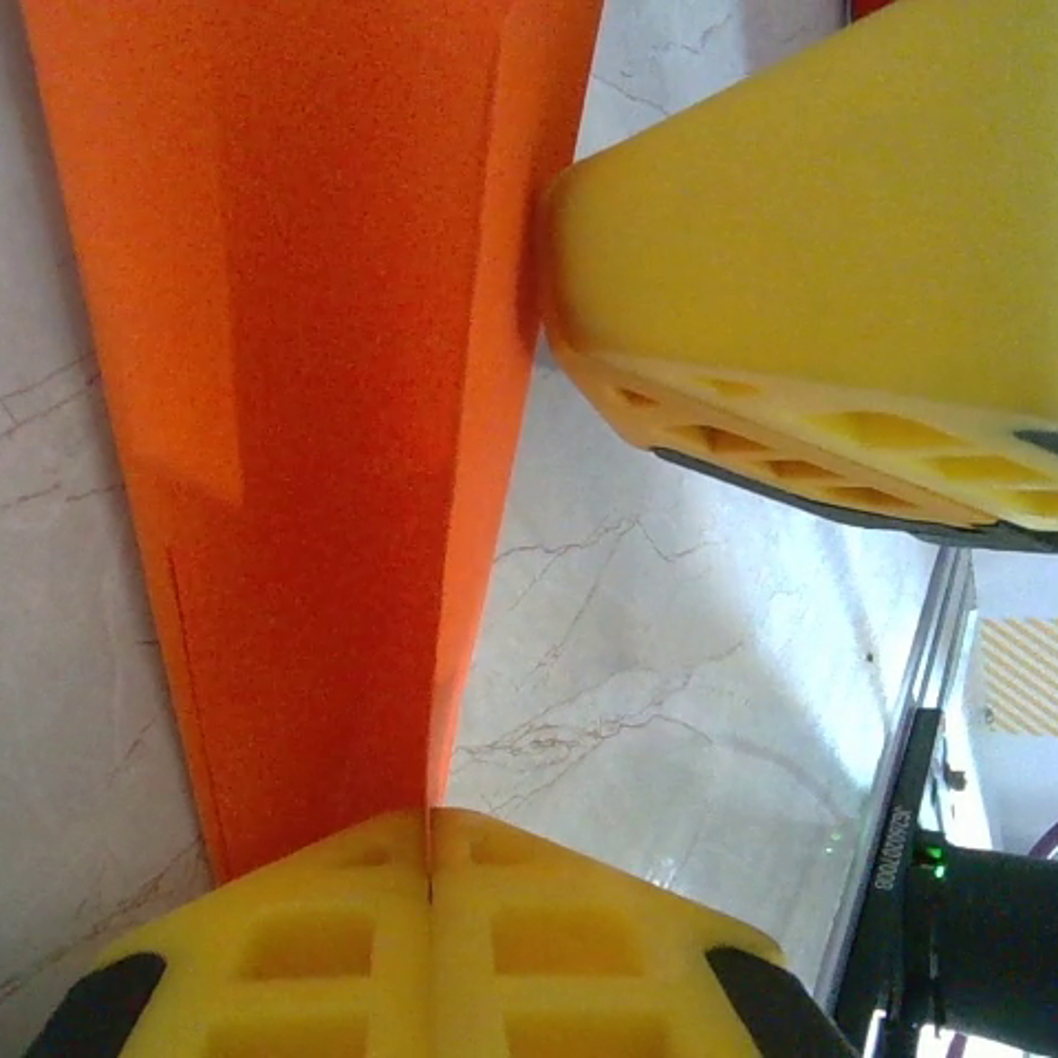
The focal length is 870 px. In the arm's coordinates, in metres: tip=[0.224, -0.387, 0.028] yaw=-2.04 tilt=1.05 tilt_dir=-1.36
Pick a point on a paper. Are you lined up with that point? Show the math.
Paper: at (305, 397)
Going straight down, the gripper lands at: (355, 846)
Offset right in the picture ≈ -0.022 m
Offset up in the picture ≈ 0.046 m
Picture right, in the arm's axes = (cos(yaw), sin(yaw)) = (cos(-2.04), sin(-2.04)) = (-0.452, -0.892)
Picture up, in the arm's axes = (-sin(yaw), cos(yaw)) = (0.892, -0.452)
Move = offset right × picture right + offset up × picture up = -0.022 × (-0.452, -0.892) + 0.046 × (0.892, -0.452) = (0.051, -0.001) m
New position = tip + move = (0.224, -0.387) + (0.051, -0.001) = (0.275, -0.388) m
Length of the move = √(0.051² + (-0.001)²) = 0.051 m
Lined up (within 0.02 m)? 0.051 ≥ 0.02, so no
